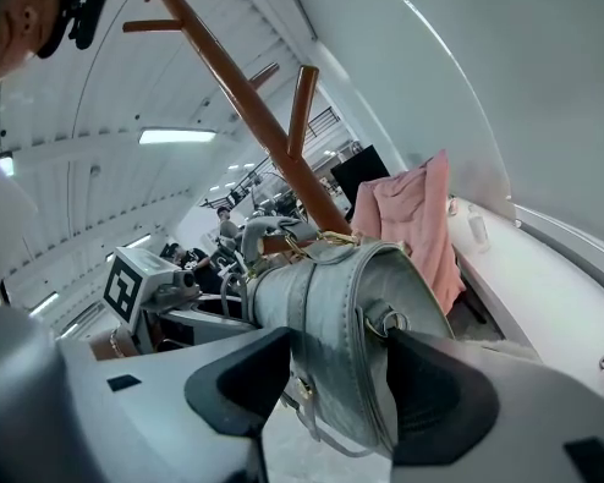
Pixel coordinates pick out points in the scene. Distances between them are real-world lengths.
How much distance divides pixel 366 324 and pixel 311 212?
0.16 m

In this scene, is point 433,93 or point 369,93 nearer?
point 433,93

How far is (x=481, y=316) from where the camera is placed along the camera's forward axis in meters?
0.52

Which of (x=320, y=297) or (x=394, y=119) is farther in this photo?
(x=394, y=119)

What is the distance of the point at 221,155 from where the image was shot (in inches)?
145.22

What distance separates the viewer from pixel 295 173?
200 mm

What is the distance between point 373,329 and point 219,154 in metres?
4.33

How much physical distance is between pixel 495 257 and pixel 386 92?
1.21 metres

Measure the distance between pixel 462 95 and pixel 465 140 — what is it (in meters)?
0.19

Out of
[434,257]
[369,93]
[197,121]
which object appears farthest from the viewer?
[197,121]

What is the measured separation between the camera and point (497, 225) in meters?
0.53

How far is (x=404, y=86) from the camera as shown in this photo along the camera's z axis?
67.8 cm

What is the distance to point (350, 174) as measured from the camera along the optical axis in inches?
53.59

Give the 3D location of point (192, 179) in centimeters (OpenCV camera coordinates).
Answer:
(-240.6, -131.8, 371.6)

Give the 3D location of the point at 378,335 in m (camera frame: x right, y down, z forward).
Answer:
(0.035, 0.045, 0.077)

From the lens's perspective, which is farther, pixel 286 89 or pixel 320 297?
pixel 286 89

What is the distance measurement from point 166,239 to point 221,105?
4.01 m

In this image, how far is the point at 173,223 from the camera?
457.4cm

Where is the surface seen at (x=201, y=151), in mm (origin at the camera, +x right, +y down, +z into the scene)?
(-1883, -1612, 3047)

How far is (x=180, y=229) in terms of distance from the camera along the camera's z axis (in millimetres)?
4773

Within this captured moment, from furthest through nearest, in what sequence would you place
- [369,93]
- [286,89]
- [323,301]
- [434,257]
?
[286,89], [369,93], [434,257], [323,301]

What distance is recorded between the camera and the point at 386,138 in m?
1.77

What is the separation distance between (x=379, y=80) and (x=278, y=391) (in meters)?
1.53
